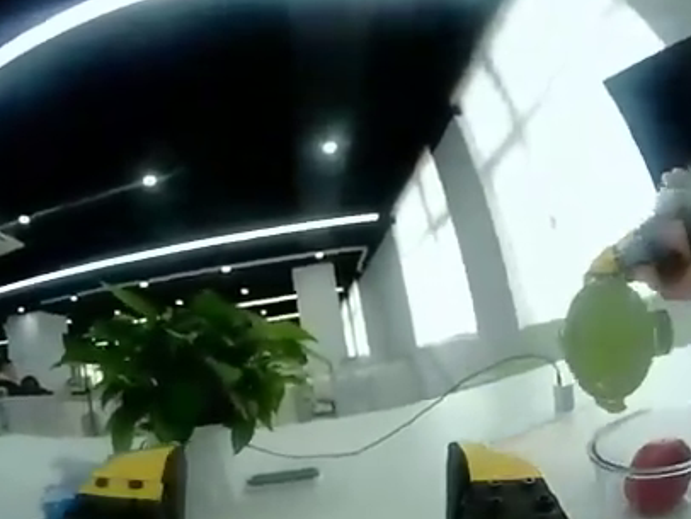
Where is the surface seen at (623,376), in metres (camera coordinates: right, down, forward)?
(0.368, 0.136, 0.346)

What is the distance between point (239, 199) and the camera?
3.750m

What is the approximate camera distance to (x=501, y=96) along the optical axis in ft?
6.865

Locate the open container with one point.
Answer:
(666, 451)

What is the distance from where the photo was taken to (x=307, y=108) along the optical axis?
2794mm

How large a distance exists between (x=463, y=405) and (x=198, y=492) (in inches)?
28.03

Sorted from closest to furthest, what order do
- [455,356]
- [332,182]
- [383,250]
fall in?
1. [455,356]
2. [332,182]
3. [383,250]

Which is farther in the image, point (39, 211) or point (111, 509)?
point (39, 211)

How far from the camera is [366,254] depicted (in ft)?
19.495

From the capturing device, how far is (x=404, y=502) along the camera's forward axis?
1.160 feet

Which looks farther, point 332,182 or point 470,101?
point 332,182

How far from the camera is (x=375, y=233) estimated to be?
5321 millimetres

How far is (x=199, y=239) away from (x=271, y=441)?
372.8cm

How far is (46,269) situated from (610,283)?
212.80 inches

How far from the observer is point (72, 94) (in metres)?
1.876

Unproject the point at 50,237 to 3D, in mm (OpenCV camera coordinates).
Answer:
(-3418, -381, 3167)

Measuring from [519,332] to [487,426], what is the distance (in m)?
1.865

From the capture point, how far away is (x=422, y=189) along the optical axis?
373.7 centimetres
